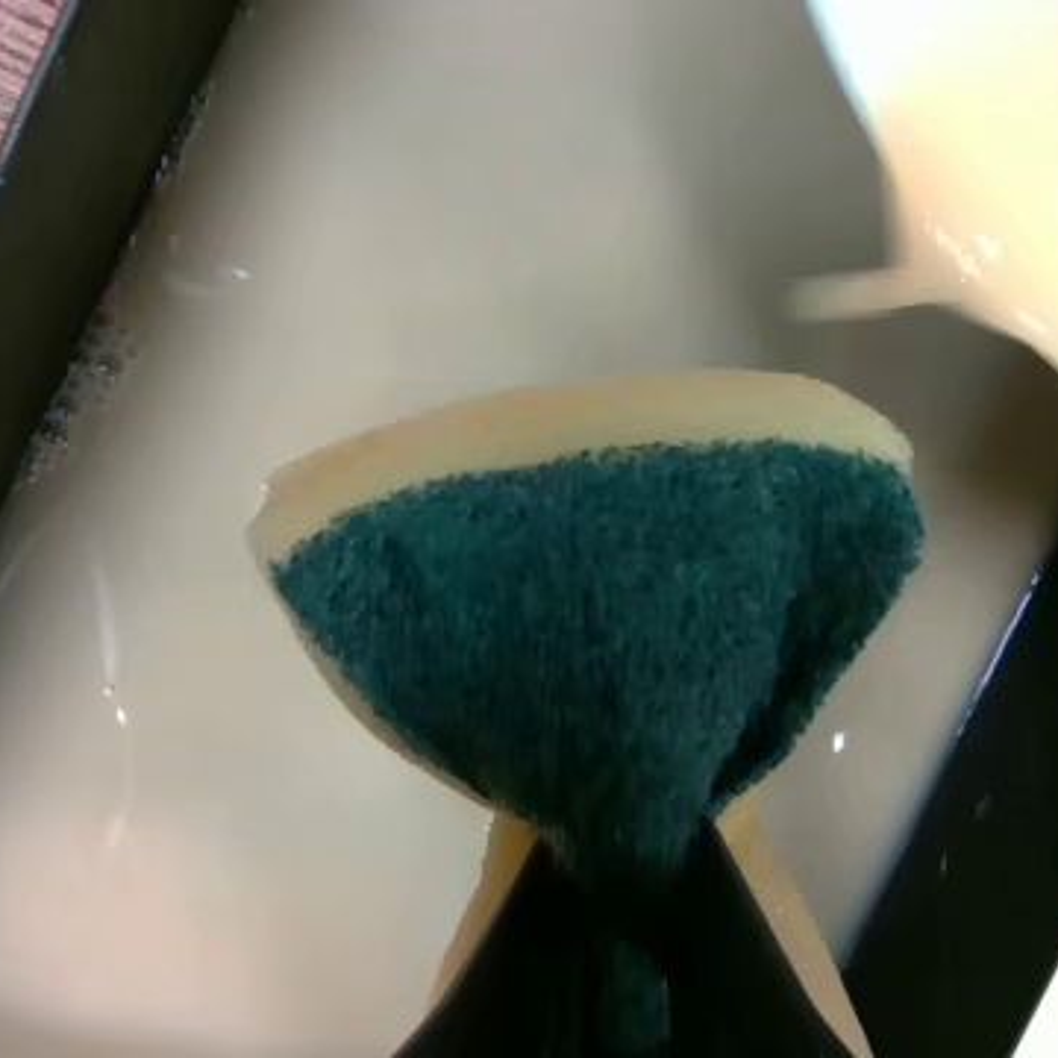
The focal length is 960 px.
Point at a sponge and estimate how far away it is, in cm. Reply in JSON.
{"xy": [589, 568], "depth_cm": 7.4}
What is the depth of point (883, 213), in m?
0.168
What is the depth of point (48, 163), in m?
0.099
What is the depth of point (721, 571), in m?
0.076
